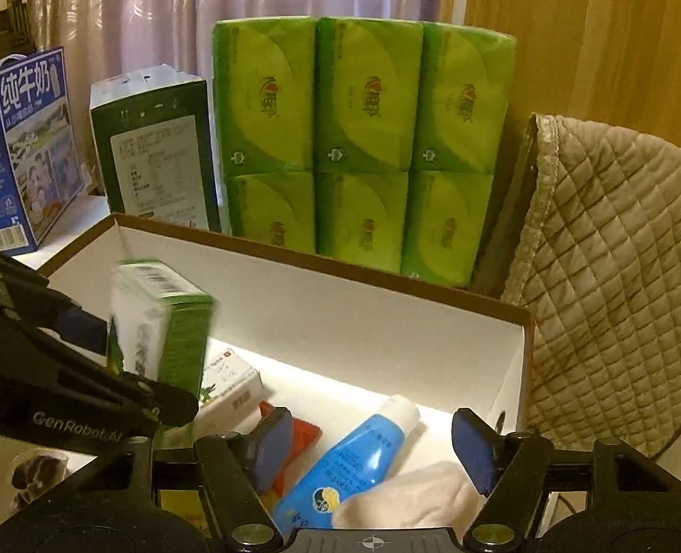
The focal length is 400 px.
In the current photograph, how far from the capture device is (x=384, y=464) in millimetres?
245

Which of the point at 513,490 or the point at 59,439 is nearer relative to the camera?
the point at 513,490

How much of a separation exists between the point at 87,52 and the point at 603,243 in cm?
181.4

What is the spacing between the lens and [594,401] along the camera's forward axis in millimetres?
499

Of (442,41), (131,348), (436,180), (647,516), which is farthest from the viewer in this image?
(436,180)

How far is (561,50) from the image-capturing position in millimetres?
338

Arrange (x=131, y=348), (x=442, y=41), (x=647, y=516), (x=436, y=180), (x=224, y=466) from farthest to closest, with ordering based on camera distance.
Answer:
(x=436, y=180) > (x=442, y=41) > (x=131, y=348) > (x=224, y=466) > (x=647, y=516)

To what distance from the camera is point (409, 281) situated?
0.797ft

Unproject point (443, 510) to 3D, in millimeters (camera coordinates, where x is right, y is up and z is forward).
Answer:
(53, -123, 186)

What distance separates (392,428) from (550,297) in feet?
0.949

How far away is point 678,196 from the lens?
34.3cm

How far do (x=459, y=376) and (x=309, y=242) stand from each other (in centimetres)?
18.8

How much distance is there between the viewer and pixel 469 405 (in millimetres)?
278

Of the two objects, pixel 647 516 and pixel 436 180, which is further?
pixel 436 180

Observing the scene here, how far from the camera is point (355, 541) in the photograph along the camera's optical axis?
0.052 meters

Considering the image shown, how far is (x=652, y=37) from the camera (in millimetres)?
277

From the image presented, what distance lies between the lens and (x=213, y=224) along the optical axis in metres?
0.476

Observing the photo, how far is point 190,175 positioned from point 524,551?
453 millimetres

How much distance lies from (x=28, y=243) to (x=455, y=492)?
620mm

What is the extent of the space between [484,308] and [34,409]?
223mm

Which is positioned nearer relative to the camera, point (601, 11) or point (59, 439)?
point (59, 439)

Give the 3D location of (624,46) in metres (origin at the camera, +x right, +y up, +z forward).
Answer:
(0.288, 0.256, 0.304)

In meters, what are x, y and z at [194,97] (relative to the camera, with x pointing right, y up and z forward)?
(-0.154, 0.190, 0.381)
